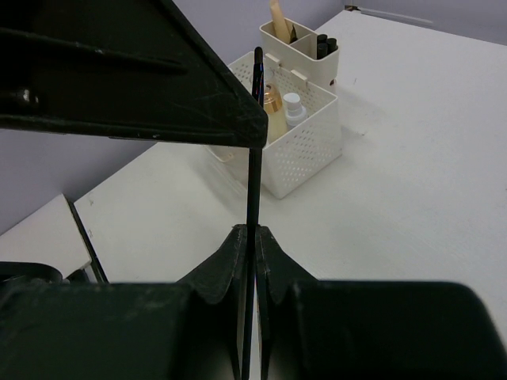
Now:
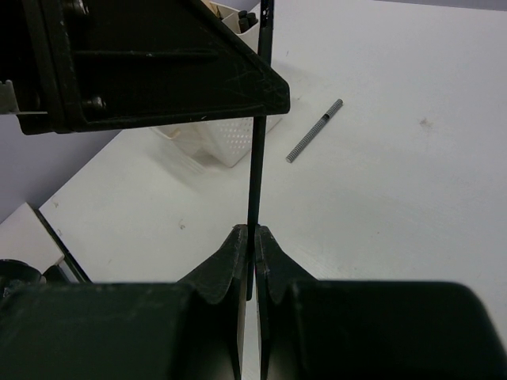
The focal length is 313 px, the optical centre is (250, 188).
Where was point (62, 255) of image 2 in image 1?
[89, 259]
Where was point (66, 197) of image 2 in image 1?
[101, 196]
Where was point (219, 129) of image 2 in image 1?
[277, 160]
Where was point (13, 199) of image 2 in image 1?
[49, 188]
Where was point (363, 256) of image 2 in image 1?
hidden
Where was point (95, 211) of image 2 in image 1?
[129, 218]
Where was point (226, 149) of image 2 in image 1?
[278, 180]
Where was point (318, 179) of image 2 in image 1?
[376, 232]
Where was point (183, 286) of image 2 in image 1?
on the gripper
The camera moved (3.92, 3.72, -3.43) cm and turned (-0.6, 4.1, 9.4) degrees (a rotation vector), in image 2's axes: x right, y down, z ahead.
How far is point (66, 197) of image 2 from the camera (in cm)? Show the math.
In image 1: (101, 196)
Lens distortion: small
With the camera's turn undone = (101, 196) rotated by (0.6, -4.1, -9.4) degrees = (76, 220)
Shift in y = 220 - 197 = 23 px
Pixels from centre = 220 - 188 = 32 px
Depth = (focal length * move down - pixels from centre * move ahead) / shift = (313 * 3.72 - 32 * (-3.43)) / 23 = (1164.36 - (-109.76)) / 23 = 1274.12 / 23 = 55.4 cm
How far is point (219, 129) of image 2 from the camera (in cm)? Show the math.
In image 1: (277, 160)
Lens distortion: small
With the camera's turn undone = (277, 160) rotated by (0.6, -4.1, -9.4) degrees = (249, 155)
Shift in x = 249 - 219 = 30 px
Pixels from centre = 249 - 250 = -1 px
Depth = (focal length * move right - pixels from centre * move ahead) / shift = (313 * 3.92 - (-1) * (-3.43)) / 30 = (1226.96 - 3.43) / 30 = 1223.53 / 30 = 40.8 cm
